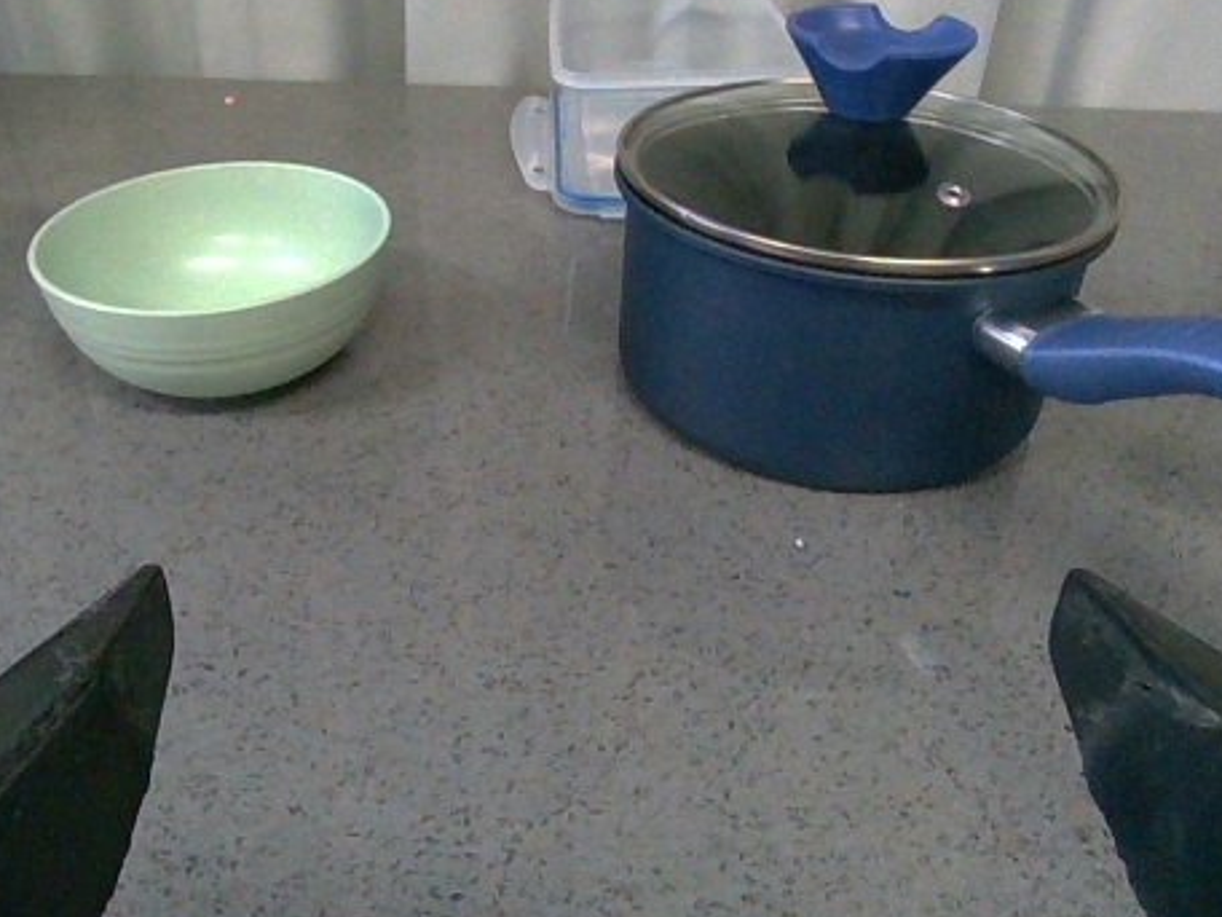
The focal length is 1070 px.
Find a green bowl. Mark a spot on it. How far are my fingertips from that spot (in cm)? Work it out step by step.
Where the fingertips would meet: pixel (588, 596), depth ≈ 10.0 cm
Green bowl: pixel (210, 277), depth ≈ 47.1 cm
Ahead = object depth - fingertip depth = 47.1 - 10.0 = 37.1 cm
Right of the fingertips ≈ -13.8 cm
Down from the fingertips ≈ -5.7 cm
Distance = √(ahead² + right² + down²) = √(37.1² + (-13.8)² + (-5.7)²) = 40.0 cm
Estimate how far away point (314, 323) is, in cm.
38.5
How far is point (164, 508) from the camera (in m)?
0.36
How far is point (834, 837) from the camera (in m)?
0.25
